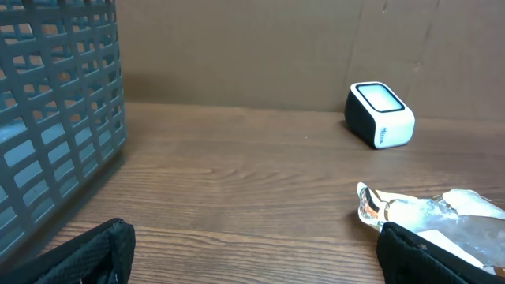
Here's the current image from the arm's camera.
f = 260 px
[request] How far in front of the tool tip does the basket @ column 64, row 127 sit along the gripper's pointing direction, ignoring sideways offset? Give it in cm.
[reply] 17.0
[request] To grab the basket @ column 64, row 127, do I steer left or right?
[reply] left
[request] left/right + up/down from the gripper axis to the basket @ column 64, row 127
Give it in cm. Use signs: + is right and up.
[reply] [-19.4, -2.8]
